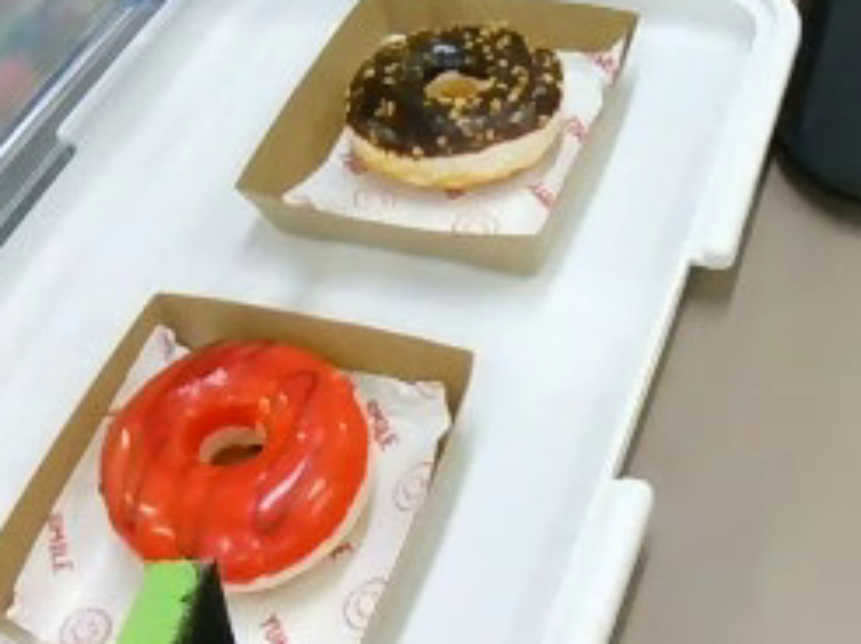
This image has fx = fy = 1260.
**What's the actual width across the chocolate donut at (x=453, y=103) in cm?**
9.0

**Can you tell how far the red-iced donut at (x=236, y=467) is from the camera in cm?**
40.5

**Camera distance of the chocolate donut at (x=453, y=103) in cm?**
52.2

